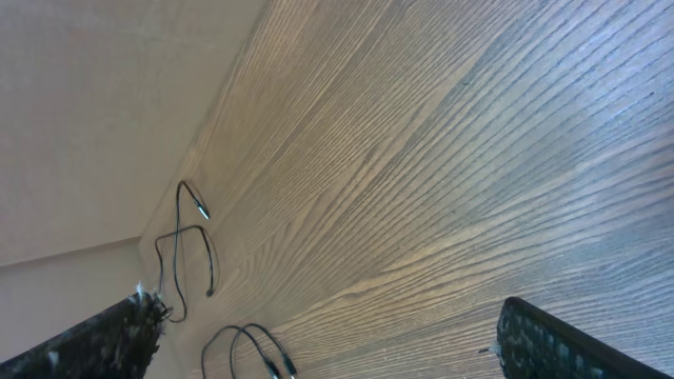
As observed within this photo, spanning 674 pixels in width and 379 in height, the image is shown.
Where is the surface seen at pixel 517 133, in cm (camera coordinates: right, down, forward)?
(15.3, -4.6, 28.4)

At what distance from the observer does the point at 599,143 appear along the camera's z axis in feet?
0.814

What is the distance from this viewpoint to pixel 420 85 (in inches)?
13.19

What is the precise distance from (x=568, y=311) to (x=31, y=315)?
3.430 ft

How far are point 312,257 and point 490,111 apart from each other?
0.972 feet

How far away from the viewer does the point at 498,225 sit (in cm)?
30.5

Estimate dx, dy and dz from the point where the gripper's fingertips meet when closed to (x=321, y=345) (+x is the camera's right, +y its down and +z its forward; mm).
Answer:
(-18, 194, 399)

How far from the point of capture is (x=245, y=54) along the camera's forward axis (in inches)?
20.13

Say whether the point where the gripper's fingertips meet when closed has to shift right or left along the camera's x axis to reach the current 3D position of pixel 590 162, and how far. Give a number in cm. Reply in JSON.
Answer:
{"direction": "right", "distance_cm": 19.2}

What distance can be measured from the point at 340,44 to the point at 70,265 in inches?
36.08

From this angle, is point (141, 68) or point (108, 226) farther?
point (108, 226)

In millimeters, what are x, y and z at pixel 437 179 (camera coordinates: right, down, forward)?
(102, -8, 338)

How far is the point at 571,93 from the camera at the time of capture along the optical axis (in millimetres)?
255

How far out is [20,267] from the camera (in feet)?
2.667

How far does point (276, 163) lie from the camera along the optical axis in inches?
19.70

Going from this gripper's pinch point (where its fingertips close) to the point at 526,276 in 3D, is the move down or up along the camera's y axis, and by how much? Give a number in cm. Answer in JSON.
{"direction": "down", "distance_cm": 4.2}

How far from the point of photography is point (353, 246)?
425 millimetres

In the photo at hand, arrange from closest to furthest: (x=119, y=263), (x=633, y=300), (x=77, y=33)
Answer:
(x=633, y=300)
(x=77, y=33)
(x=119, y=263)

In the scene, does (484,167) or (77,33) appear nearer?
(484,167)

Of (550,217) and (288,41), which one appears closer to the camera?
(550,217)

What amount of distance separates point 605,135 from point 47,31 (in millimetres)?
535

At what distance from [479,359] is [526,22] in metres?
0.308

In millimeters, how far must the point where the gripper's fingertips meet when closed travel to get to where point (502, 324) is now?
47

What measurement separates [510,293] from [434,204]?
0.342 feet

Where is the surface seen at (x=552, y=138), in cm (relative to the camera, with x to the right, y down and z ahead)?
(17.2, -3.9, 26.8)

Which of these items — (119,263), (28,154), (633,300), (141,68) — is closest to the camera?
(633,300)

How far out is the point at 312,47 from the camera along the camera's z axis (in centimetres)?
42.1
